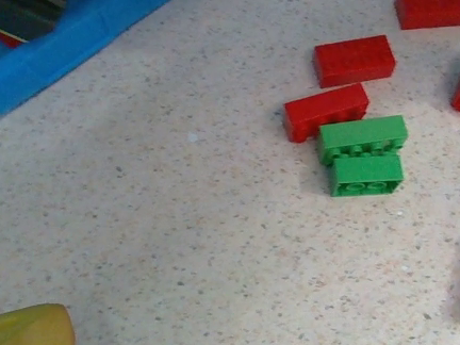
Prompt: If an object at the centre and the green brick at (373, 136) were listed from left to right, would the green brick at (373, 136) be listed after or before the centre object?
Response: after

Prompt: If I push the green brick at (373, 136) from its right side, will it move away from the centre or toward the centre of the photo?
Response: toward the centre

